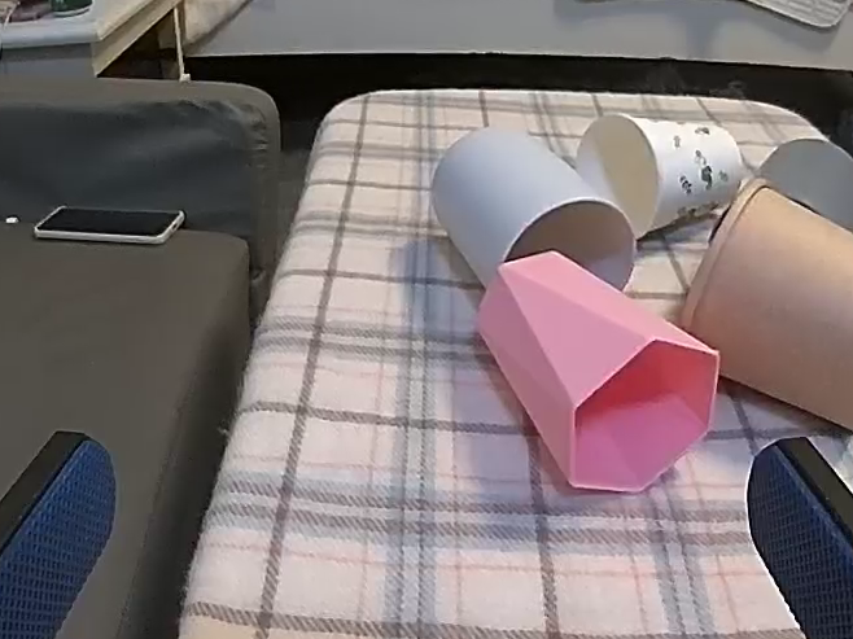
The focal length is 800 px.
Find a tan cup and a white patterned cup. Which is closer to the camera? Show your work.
Tan cup: pixel (804, 325), depth ≈ 28.7 cm
White patterned cup: pixel (656, 167), depth ≈ 41.2 cm
Compare the depths: 28.7 < 41.2
Closer: tan cup
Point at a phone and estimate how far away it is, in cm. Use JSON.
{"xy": [110, 222], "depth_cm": 84.7}
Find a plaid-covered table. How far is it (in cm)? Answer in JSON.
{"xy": [520, 625], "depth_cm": 23.3}
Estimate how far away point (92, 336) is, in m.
0.682
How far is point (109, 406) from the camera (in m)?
0.607
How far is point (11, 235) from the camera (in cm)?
83.1
